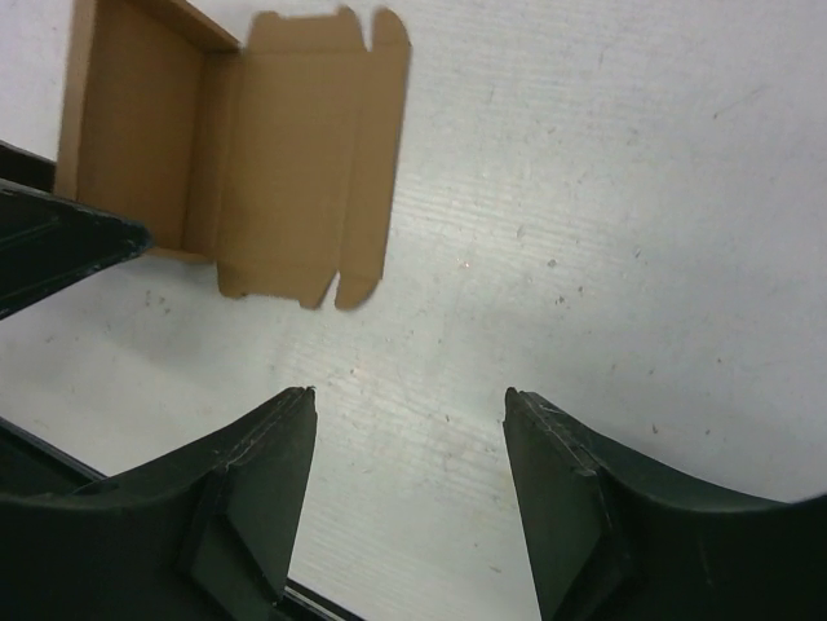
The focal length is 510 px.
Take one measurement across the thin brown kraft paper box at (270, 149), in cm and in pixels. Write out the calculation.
True span ≈ 15.7 cm
Edges: (62, 127), (395, 163)
Apparent span = √((395 - 62)² + (163 - 127)²) = 335 px
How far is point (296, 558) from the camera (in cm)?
28.1
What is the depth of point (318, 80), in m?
0.282
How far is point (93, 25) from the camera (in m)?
0.227
